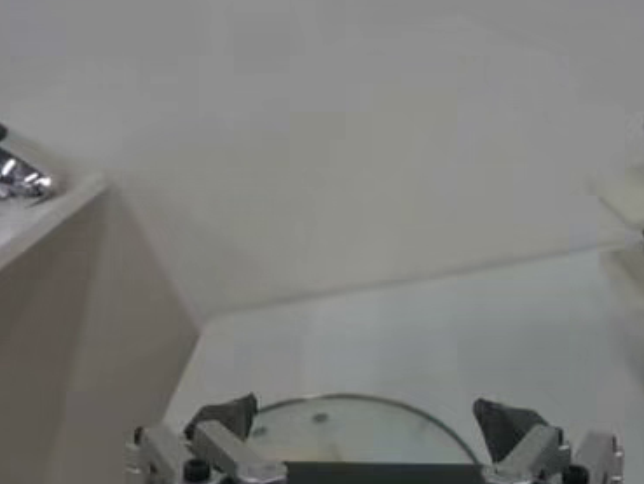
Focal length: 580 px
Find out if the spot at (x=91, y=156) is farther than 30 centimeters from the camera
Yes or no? Yes
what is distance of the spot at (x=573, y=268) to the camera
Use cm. Estimated at 64.6 centimeters.
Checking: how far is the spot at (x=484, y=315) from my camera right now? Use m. Roughly 0.601 meters.
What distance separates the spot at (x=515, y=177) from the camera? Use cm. 65.9 centimeters from the camera.
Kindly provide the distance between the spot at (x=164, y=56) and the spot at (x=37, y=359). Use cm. Best guess: 45.0 centimeters.
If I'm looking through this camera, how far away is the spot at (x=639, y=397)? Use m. Approximately 0.442 meters.
